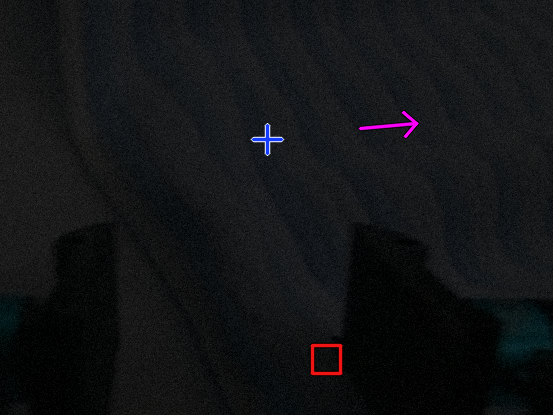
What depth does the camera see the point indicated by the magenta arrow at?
I'd say 6.4 in.
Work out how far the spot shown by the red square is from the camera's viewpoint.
I'd say 3.9 in.
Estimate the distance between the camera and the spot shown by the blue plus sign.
5.3 in, roughly.
